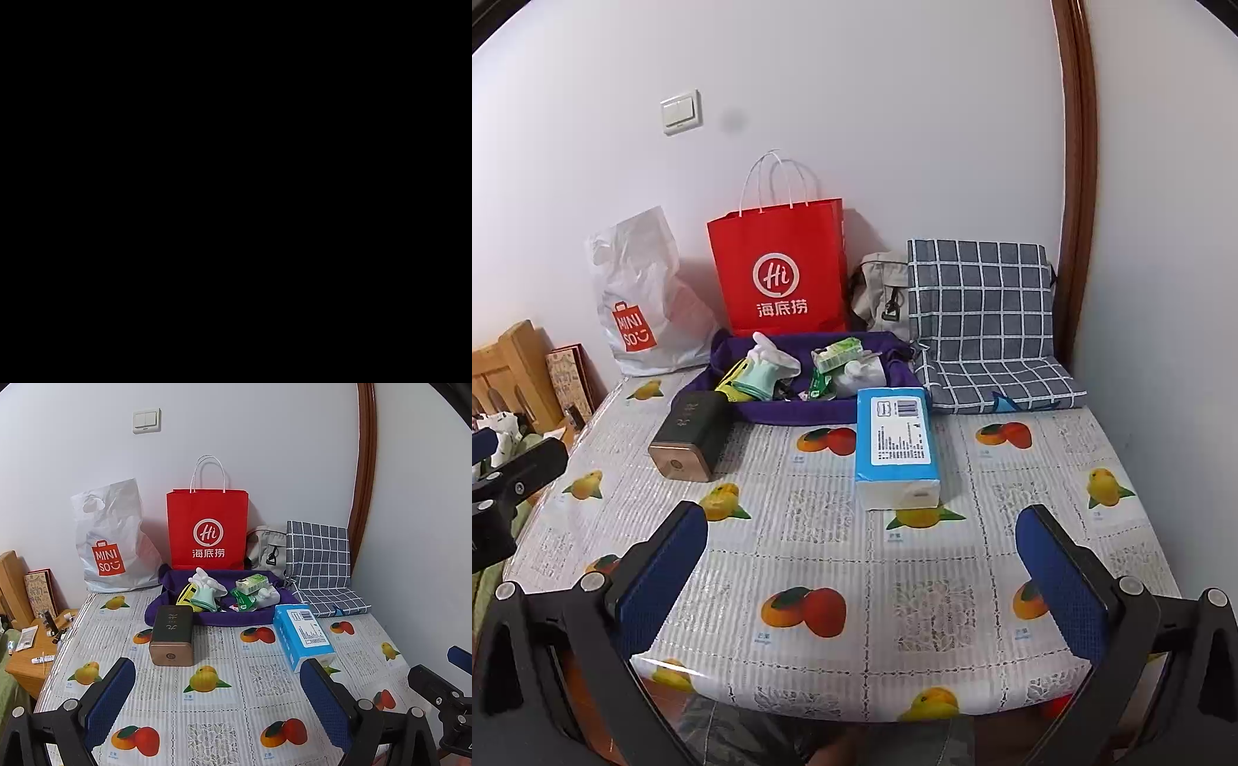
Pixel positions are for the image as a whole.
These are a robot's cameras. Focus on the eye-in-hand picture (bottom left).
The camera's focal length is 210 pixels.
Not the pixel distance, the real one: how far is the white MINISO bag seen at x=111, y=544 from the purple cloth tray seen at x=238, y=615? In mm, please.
About 368 mm apart.

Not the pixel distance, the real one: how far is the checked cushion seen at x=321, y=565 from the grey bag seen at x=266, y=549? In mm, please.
About 189 mm apart.

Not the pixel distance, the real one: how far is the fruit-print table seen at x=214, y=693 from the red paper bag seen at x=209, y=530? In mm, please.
About 432 mm apart.

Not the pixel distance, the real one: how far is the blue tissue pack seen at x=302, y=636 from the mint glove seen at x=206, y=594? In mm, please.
About 256 mm apart.

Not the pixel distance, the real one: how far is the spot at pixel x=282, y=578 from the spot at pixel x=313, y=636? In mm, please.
About 312 mm apart.

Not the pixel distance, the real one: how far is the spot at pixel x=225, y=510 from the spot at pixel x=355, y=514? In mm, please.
About 565 mm apart.

